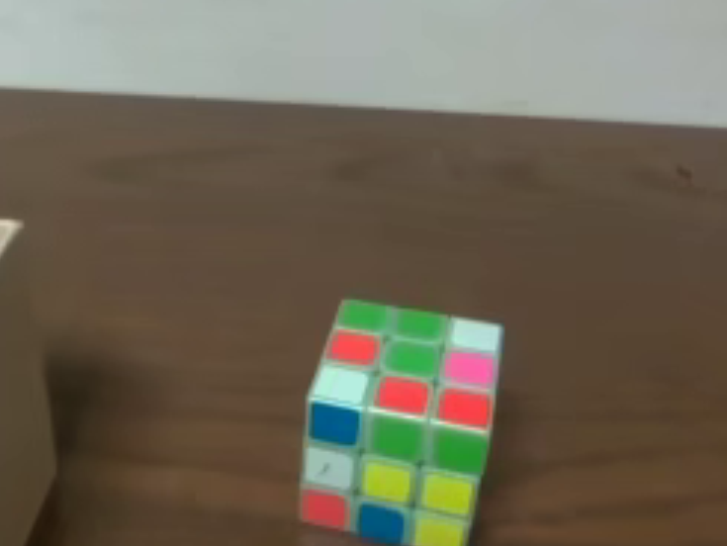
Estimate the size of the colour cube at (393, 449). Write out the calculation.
Actual size ≈ 7.4 cm
Edges: (378, 537), (418, 312)
Size in the image = √((418 − 378)² + (537 − 312)²) = 229 px
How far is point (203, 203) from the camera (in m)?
0.509
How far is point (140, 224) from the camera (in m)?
0.489
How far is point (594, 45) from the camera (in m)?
0.592
